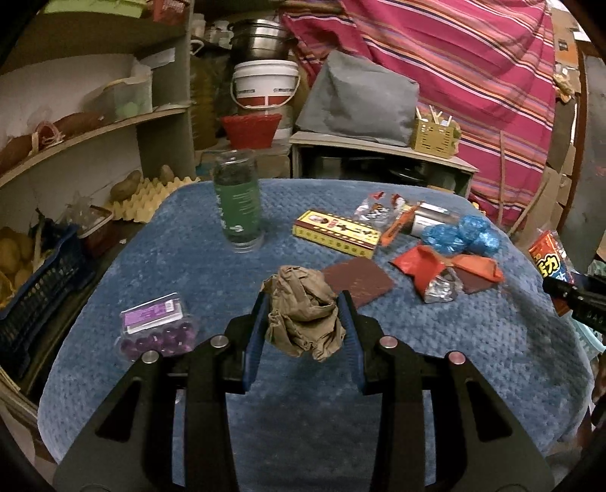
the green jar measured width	5.4cm
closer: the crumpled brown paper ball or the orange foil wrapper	The crumpled brown paper ball
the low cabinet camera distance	94.1cm
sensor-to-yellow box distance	32.1cm
